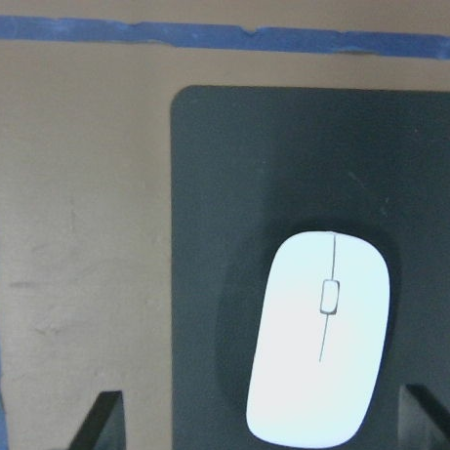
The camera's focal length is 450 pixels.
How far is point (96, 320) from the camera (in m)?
0.230
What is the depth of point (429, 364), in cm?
23.4
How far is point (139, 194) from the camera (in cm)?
21.5
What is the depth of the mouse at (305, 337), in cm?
20.9
